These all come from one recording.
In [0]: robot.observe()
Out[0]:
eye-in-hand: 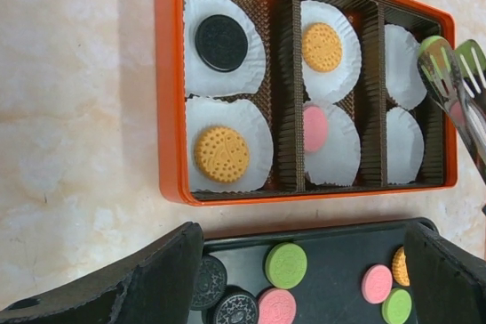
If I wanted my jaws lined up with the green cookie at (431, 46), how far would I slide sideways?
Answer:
0.128 m to the right
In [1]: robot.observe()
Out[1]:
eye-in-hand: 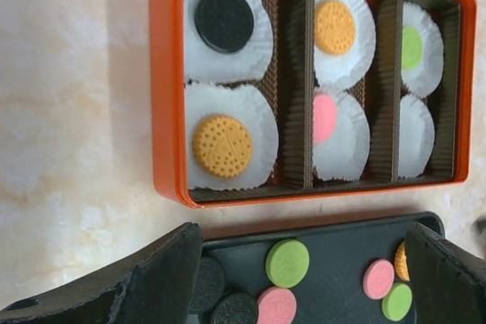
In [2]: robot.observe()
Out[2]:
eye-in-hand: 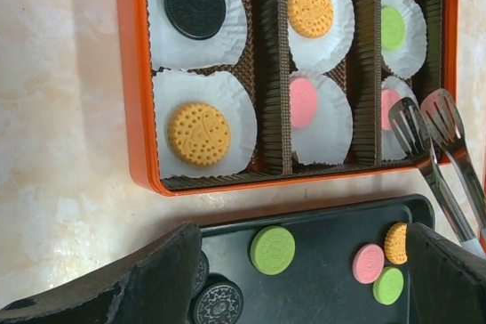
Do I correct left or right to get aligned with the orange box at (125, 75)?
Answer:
left
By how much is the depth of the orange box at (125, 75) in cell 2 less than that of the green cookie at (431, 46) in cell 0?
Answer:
0.116 m
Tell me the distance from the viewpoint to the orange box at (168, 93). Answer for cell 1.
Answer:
0.243 m
